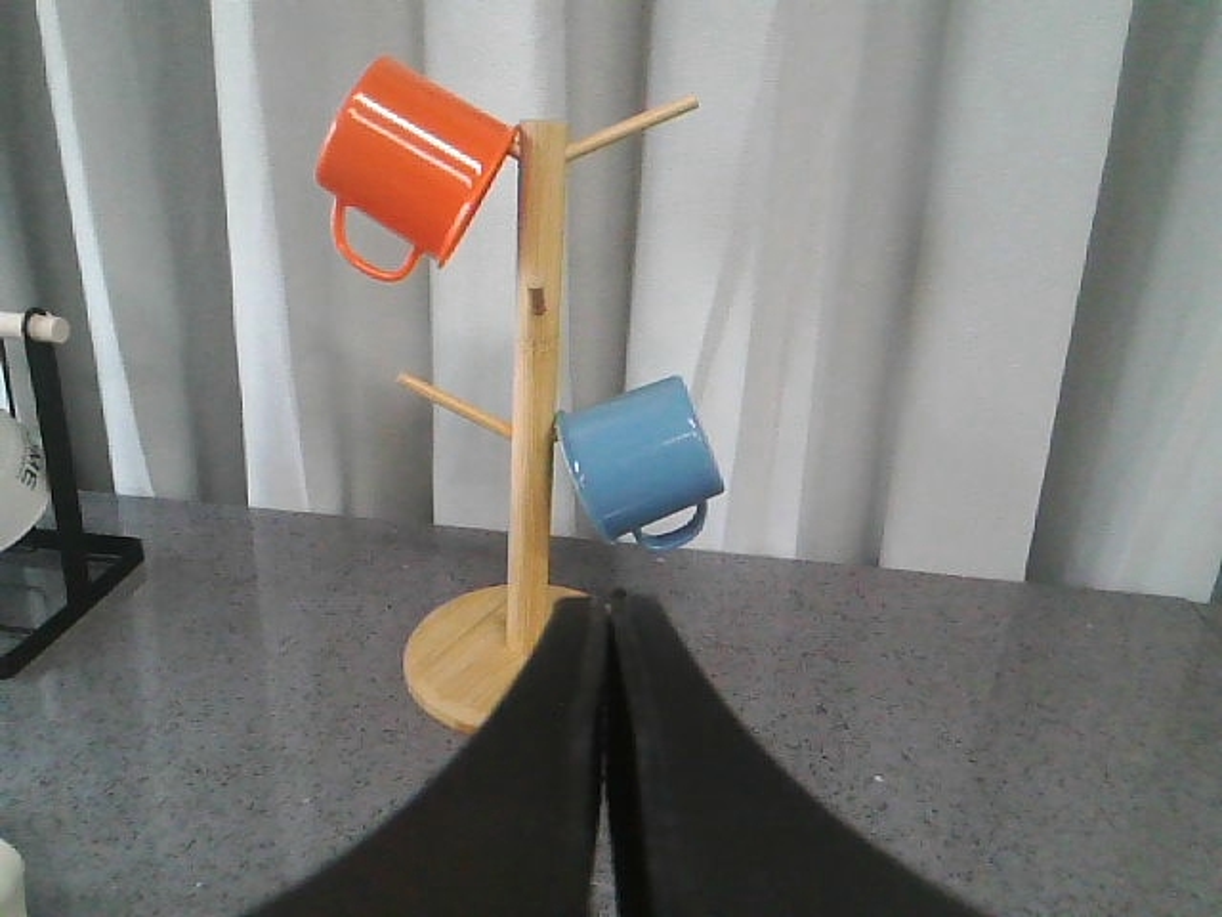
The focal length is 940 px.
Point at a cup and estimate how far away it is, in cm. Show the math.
Location: (413, 157)
Opposite edges: (327, 137), (471, 217)
Apparent span = √((471 − 327)² + (217 − 137)²) = 165 px
Real span ≈ 7.1 cm
Depth = focal length × real span / apparent span = 940 × 7.1 / 165 = 40.4 cm
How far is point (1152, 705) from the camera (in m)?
0.525
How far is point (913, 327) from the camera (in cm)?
59.3
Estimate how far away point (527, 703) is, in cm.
9.0
